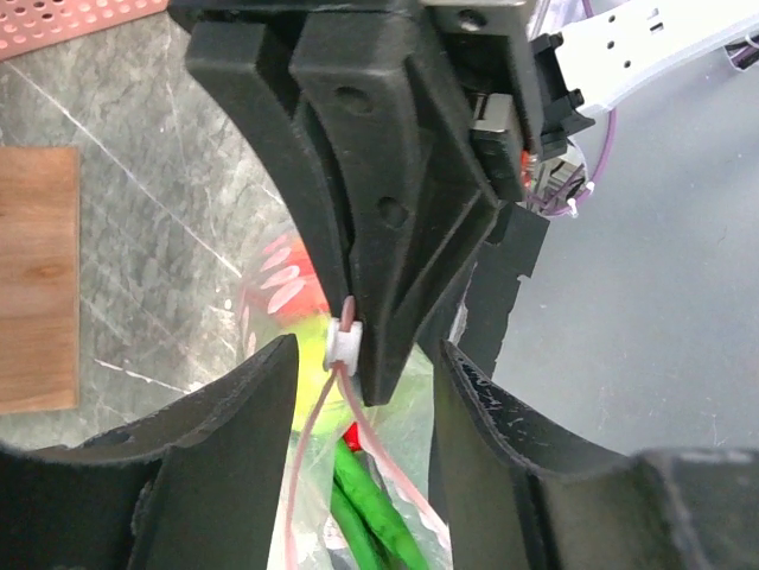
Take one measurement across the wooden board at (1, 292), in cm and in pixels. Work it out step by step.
Actual span: about 22.0 cm
Edges: (1, 147), (1, 412)
Span in the image = 412 - 147 = 265 px
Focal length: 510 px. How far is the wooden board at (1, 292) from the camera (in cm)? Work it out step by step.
Depth = focal length * actual span / span in the image = 510 * 22.0 / 265 = 42.3 cm
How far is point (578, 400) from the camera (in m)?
0.520
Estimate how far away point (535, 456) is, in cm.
6.9
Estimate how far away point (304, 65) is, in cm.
9.6
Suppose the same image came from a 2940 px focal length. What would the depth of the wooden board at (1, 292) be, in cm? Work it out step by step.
Depth = focal length * actual span / span in the image = 2940 * 22.0 / 265 = 244.1 cm
